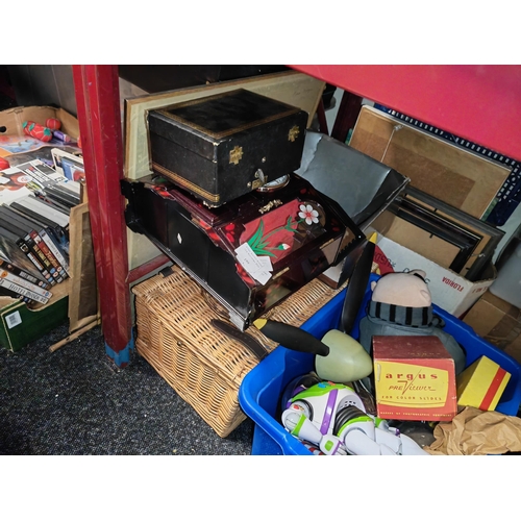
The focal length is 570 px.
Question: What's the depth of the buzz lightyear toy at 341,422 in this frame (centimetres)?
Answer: 95.7

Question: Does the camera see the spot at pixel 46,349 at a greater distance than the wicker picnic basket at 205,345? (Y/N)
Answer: Y

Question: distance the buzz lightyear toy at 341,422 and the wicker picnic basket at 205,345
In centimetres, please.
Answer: 26.5

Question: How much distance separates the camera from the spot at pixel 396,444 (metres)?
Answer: 0.931

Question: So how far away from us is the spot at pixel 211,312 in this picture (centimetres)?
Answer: 104.9

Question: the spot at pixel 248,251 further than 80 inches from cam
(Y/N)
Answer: N

